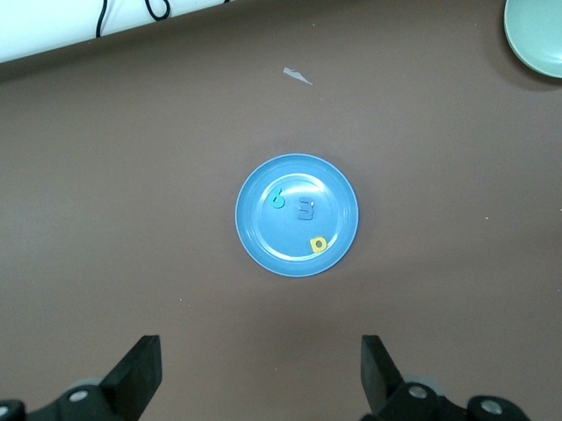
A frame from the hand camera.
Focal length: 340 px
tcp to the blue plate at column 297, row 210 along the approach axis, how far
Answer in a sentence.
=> Along the gripper's pointing direction, the blue plate at column 297, row 210 lies ahead of the fingertips by 40.0 cm.
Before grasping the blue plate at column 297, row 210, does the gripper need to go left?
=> No
